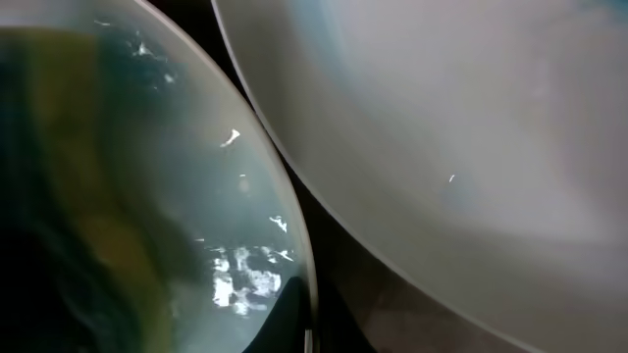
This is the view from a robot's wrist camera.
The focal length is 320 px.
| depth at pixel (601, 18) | 7.0cm. |
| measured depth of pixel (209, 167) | 10.7cm. |
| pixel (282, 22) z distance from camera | 8.5cm. |
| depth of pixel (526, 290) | 8.8cm. |
